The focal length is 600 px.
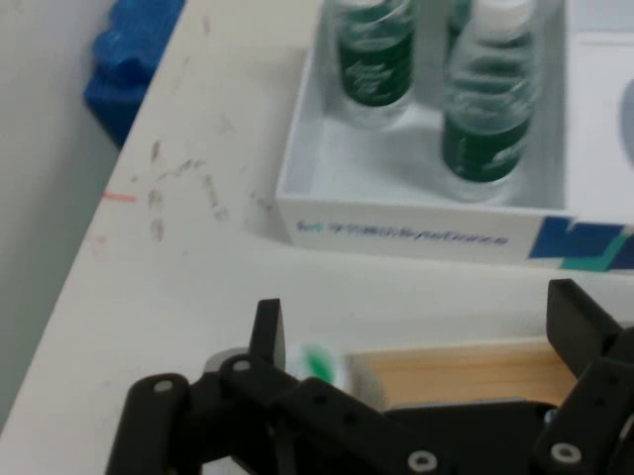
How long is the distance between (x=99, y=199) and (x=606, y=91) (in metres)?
0.600

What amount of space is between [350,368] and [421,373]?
5.1 centimetres

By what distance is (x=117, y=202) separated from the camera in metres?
0.529

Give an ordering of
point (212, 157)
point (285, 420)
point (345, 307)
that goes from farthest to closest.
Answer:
1. point (212, 157)
2. point (345, 307)
3. point (285, 420)

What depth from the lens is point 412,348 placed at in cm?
42.4

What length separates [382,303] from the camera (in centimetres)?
45.4

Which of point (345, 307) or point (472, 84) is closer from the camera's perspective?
point (472, 84)

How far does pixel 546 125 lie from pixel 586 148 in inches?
3.69

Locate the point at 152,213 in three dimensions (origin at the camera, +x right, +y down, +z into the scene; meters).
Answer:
(-0.143, -0.020, 0.518)

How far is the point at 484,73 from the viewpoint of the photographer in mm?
361

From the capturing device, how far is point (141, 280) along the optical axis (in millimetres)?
490

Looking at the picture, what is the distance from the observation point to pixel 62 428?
0.441 metres

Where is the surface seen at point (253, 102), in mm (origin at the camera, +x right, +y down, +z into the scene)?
(-60, -126, 559)

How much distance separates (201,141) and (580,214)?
1.070 feet

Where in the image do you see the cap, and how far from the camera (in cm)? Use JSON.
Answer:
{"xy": [322, 365], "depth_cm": 43.3}

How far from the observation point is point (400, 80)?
468 mm

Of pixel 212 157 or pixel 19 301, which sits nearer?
pixel 212 157

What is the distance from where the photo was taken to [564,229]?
1.296ft
